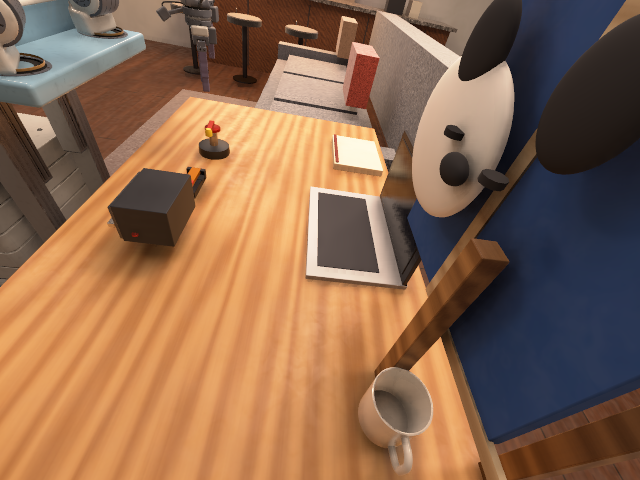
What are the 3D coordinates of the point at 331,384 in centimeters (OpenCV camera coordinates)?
(2.0, 25.0, 49.9)

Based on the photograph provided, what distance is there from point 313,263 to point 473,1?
5.309 m

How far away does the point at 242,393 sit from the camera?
0.466 metres

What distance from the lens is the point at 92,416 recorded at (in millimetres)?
412

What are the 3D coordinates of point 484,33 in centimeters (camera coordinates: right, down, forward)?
(17.4, -21.8, 30.5)

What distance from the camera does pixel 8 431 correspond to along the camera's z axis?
385mm

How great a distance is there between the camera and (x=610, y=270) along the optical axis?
0.684 feet

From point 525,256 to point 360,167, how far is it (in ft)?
2.612

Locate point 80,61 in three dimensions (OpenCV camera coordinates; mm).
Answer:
(-603, -449, 726)

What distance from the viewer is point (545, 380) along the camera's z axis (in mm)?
247

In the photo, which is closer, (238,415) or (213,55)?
(238,415)

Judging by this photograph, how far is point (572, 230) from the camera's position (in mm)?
240

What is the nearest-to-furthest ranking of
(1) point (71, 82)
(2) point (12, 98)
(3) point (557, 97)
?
(3) point (557, 97) → (2) point (12, 98) → (1) point (71, 82)

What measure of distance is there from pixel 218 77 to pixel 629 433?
14.554 ft

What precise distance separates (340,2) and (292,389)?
15.043ft

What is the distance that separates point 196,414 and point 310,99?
2.189m

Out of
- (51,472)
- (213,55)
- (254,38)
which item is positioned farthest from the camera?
(254,38)

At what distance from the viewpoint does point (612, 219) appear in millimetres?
211

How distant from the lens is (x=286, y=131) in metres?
1.195

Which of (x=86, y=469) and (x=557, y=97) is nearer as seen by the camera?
(x=557, y=97)

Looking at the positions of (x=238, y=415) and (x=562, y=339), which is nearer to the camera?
(x=562, y=339)

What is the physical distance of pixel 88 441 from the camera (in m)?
0.392

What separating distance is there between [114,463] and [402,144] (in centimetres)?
83.7
